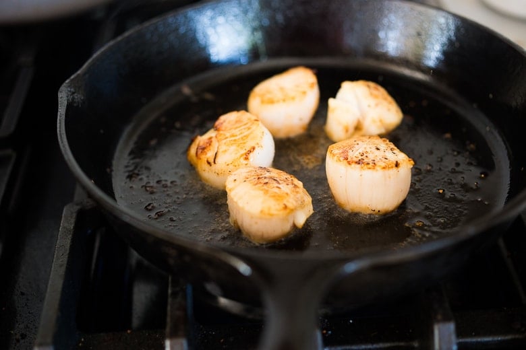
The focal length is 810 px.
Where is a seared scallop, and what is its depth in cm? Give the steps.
Position in the image: (368, 174)
Endpoints: (326, 159), (408, 188)
Size in pixels = √((408 − 326)² + (188 − 159)²) = 87 px
Real size ≈ 4.6 cm
Depth = focal length × real size / size in pixels = 810 × 4.6 / 87 = 42.8 cm
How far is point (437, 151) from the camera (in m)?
0.474
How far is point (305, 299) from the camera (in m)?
0.330
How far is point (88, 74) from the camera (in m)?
0.478
